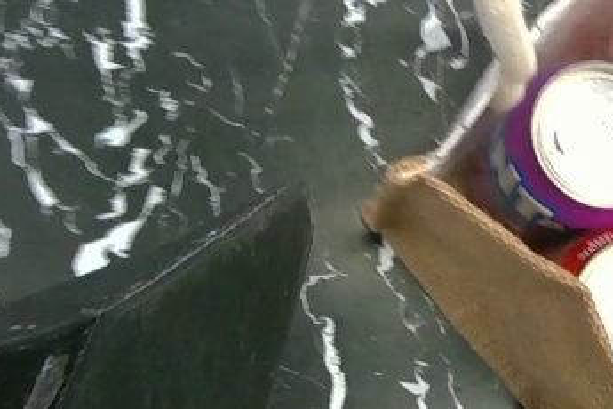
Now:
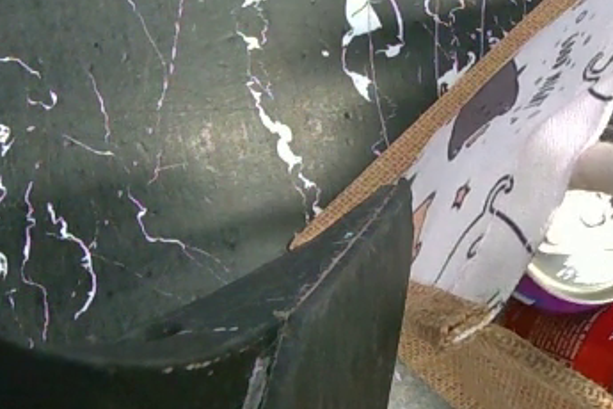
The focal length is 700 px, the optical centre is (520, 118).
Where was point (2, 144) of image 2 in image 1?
[170, 113]
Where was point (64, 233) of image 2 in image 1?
[201, 179]
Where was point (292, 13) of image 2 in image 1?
[381, 32]
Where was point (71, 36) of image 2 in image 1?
[224, 41]
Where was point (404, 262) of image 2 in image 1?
moved
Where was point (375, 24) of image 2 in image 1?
[445, 42]
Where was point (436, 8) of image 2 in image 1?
hidden
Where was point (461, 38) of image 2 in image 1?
hidden
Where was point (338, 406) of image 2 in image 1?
on the gripper
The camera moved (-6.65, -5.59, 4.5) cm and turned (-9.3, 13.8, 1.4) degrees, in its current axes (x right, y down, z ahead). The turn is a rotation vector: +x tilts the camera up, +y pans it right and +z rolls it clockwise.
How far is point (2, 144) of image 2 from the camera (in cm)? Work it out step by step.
In image 1: (170, 113)
Lens distortion: too large to triangulate
Estimated depth ≈ 23.2 cm
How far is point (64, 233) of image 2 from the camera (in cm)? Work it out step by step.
In image 1: (201, 179)
Lens distortion: too large to triangulate
Estimated depth ≈ 23.8 cm
